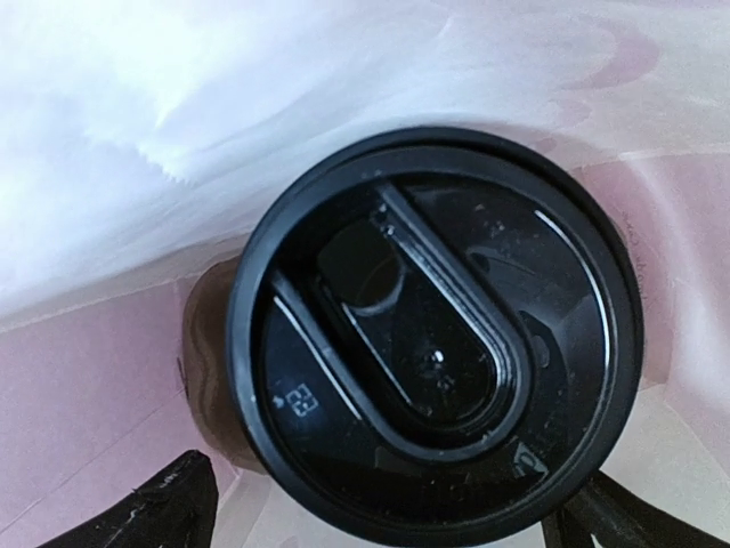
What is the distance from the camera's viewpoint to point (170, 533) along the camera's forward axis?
66mm

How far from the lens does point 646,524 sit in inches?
1.93

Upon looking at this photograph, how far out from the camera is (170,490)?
0.228 feet

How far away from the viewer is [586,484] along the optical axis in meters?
0.07

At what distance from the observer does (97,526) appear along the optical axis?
50mm

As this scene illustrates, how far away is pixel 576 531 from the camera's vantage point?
7.2 centimetres
